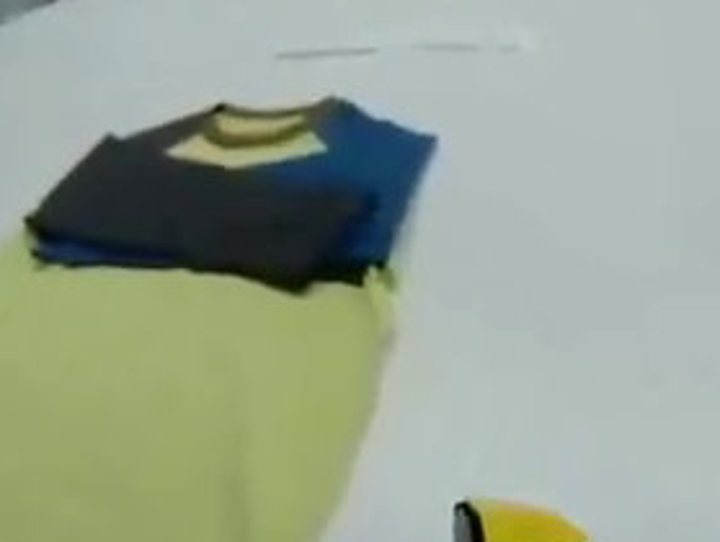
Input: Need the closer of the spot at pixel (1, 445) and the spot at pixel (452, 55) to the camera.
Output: the spot at pixel (1, 445)
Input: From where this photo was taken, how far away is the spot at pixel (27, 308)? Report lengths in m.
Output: 0.371 m
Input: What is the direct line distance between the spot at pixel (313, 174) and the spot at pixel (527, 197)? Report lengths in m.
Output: 0.165 m
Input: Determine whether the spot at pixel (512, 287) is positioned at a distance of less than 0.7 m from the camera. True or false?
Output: true
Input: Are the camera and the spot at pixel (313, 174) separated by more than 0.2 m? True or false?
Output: true
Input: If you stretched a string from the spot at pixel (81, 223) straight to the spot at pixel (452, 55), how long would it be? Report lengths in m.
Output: 0.401 m
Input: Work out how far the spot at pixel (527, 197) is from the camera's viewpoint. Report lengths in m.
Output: 0.372 m
